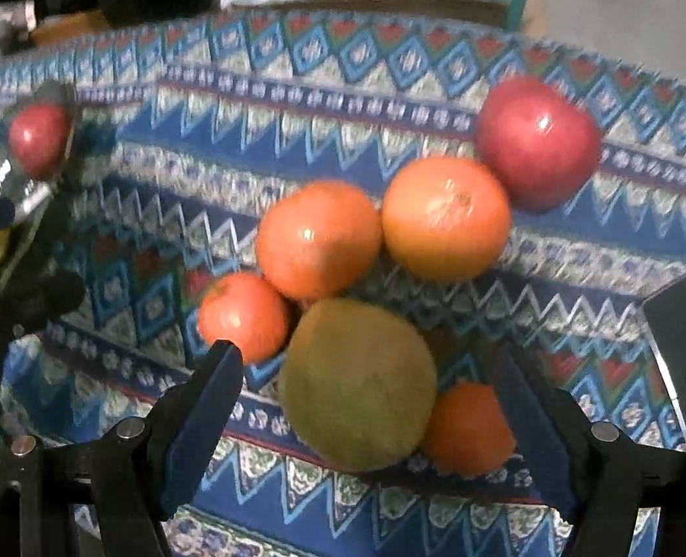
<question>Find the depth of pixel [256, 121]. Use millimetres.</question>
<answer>Somewhere near 254 mm.</answer>
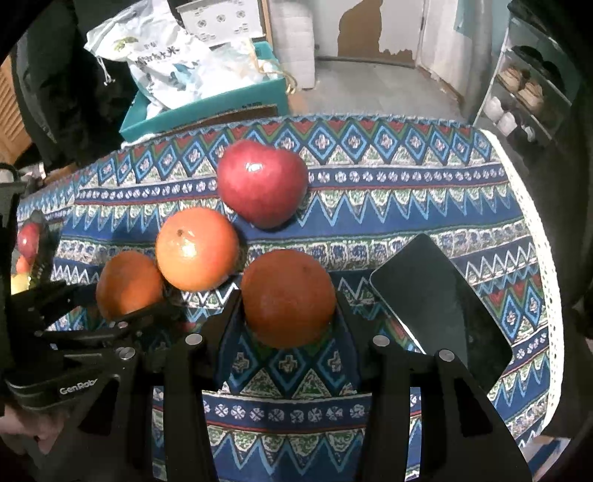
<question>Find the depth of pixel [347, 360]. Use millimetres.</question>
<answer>Somewhere near 80 mm.</answer>
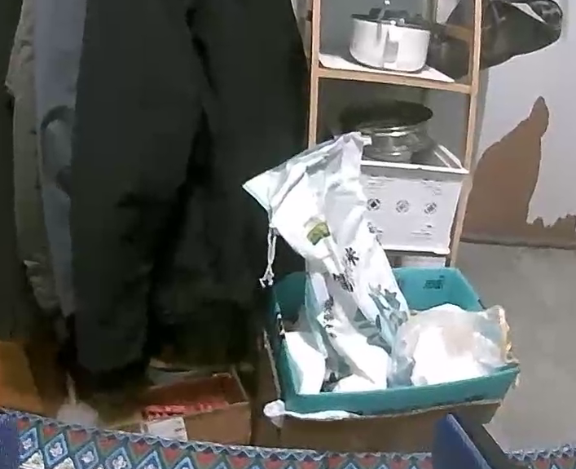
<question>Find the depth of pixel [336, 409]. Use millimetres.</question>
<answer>Somewhere near 620 mm.</answer>
